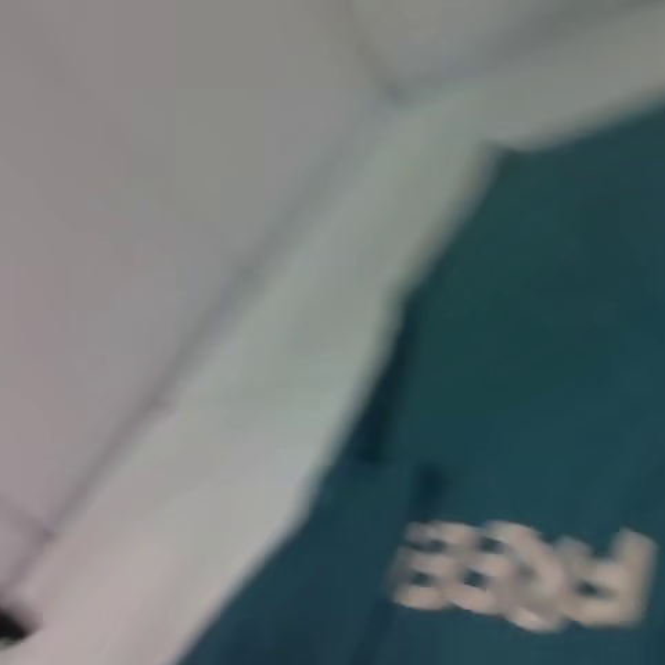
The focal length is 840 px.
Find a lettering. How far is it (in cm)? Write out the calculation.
Location: (525, 571)
Edge pixels: (519, 627), (526, 526)
Size in the image = √((526 - 519)² + (627 - 526)²) = 101 px
Actual size ≈ 5.5 cm
Depth = focal length × actual size / size in the image = 840 × 5.5 / 101 = 45.7 cm
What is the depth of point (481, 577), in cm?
44.7
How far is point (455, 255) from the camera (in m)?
0.72
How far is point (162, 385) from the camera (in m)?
0.96
